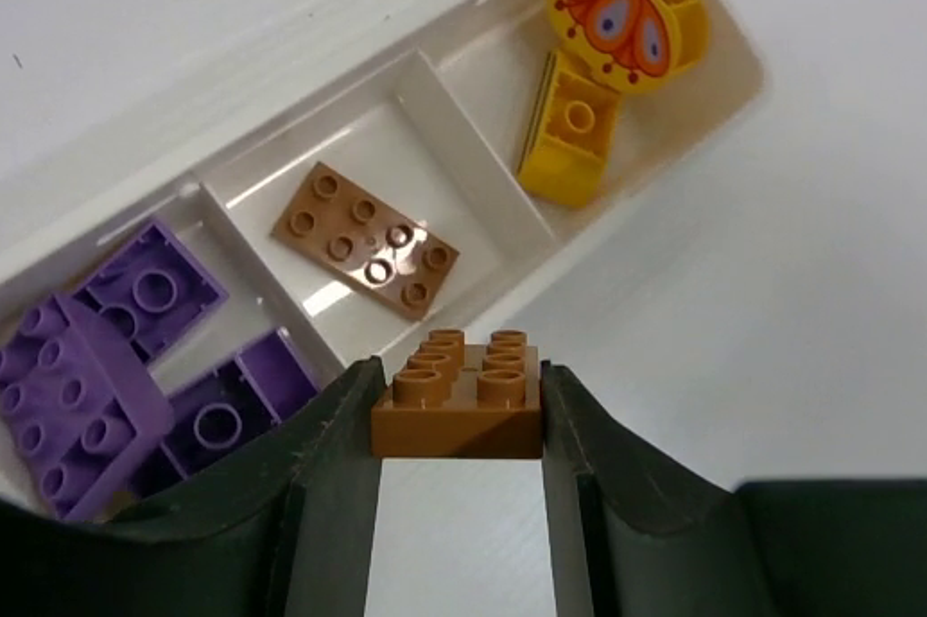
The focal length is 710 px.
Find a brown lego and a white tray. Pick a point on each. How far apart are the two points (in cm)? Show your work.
Brown lego: pixel (332, 223), depth ≈ 25.8 cm
White tray: pixel (424, 124), depth ≈ 27.8 cm
Difference in the image plane ≈ 5.2 cm
Depth difference = 27.8 − 25.8 = 2.0 cm
Total distance = √(difference in the image plane² + depth difference²) = √(5.2² + 2.0²) = 5.6 cm
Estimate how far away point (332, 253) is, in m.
0.253
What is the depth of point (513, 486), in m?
0.283
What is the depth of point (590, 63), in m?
0.285
